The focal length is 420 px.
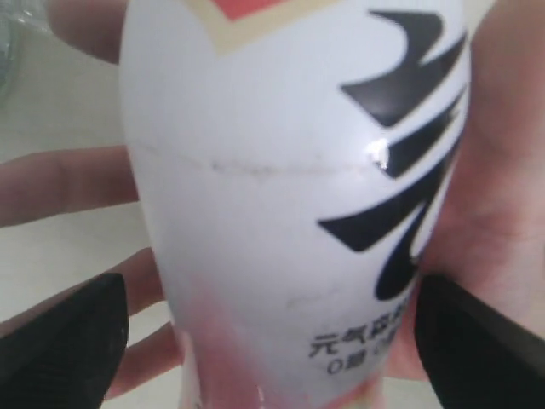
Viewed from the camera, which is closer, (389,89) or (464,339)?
(389,89)

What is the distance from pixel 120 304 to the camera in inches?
3.99

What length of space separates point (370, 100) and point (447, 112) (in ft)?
0.049

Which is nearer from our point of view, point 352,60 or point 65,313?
point 352,60

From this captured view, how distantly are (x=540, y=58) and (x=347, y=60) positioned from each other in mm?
30

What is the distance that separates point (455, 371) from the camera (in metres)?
0.089

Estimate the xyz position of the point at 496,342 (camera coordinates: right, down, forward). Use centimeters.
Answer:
(4.2, 2.9, 7.9)

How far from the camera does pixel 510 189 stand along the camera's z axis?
79 mm

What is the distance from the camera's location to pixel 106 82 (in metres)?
0.183

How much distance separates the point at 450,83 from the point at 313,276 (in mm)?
40

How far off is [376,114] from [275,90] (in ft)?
0.052

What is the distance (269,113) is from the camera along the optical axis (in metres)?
0.063

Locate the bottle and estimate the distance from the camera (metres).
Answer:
(289, 196), 0.068 metres

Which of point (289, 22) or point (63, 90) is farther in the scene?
point (63, 90)

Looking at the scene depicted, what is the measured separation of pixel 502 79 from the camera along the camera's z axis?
0.226 ft

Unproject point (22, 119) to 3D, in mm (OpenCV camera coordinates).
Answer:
(-111, -30, 189)

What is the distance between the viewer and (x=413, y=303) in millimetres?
108

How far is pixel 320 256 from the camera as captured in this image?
7.4 cm
